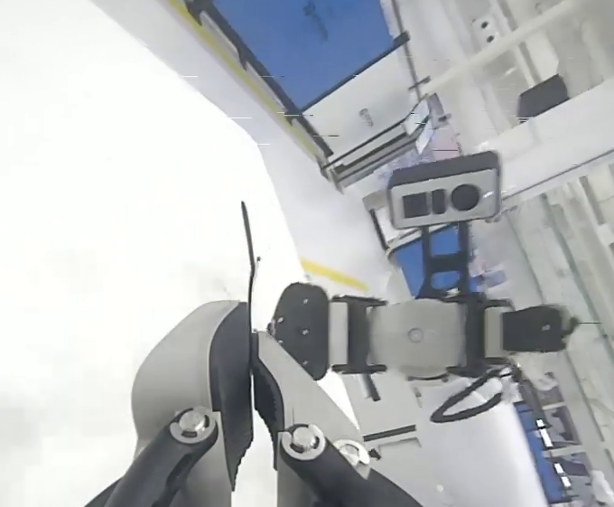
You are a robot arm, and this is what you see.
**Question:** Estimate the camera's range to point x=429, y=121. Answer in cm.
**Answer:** 409.4 cm

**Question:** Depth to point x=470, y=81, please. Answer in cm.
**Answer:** 433.6 cm

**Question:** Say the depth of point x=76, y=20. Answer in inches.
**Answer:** 16.2 in

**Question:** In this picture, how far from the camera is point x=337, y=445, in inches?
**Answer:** 3.3 in

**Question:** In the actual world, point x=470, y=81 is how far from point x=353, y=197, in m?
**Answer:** 1.417 m

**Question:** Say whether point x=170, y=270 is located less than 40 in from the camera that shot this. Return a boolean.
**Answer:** true

